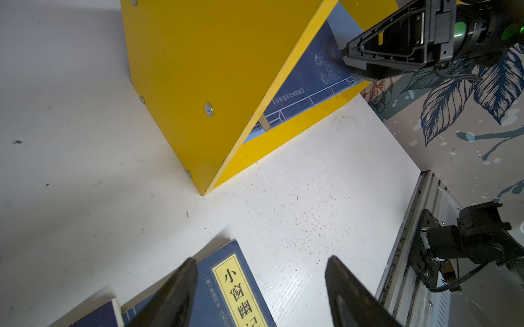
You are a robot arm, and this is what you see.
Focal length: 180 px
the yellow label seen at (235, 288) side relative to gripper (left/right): Left
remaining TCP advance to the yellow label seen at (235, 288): 7.0 centimetres
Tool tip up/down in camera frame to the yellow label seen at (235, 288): Down
